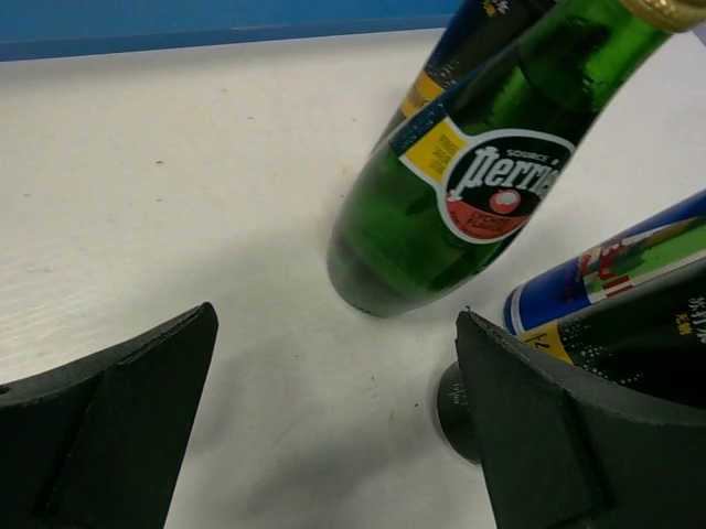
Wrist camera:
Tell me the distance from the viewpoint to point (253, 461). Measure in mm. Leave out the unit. 187
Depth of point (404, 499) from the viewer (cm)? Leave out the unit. 20.0
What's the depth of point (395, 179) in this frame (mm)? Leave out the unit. 153
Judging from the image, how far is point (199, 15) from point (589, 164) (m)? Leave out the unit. 0.300
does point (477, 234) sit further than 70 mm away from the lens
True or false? true
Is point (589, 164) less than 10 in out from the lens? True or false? false
